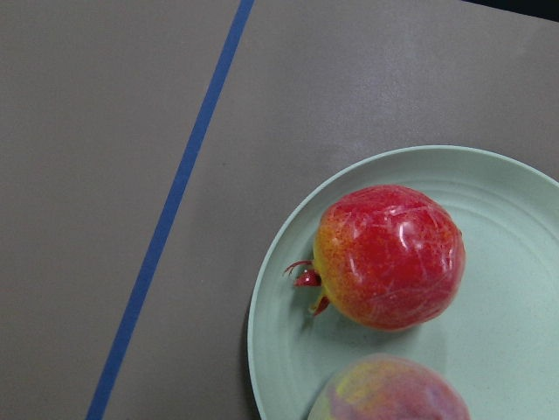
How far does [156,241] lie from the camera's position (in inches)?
10.66

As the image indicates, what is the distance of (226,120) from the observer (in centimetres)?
28.8

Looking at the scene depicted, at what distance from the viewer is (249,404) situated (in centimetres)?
24.6

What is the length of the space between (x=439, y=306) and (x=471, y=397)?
0.265ft

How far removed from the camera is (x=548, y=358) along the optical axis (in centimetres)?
23.9

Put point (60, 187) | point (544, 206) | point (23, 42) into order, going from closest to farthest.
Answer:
point (544, 206), point (60, 187), point (23, 42)

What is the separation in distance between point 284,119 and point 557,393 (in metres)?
0.240

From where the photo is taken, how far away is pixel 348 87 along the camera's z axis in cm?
28.9

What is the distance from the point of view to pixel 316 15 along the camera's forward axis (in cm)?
30.3

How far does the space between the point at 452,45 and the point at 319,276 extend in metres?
0.200

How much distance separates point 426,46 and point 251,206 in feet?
0.569

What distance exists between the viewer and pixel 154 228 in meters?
0.272

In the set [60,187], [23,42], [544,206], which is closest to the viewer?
[544,206]

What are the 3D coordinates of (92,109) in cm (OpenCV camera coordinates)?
(-13.7, -7.2, 29.3)

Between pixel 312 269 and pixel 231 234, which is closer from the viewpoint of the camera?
pixel 312 269

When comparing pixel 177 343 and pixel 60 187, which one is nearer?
pixel 177 343

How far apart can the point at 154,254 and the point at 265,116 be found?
122 mm

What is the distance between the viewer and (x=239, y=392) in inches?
9.77

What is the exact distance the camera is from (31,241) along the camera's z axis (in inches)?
10.79

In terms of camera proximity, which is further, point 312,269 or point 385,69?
point 385,69

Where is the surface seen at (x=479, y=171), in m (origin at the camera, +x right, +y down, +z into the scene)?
(0.124, -0.023, 0.250)

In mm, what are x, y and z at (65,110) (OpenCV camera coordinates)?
(-157, -71, 294)

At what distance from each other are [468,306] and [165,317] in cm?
19.1
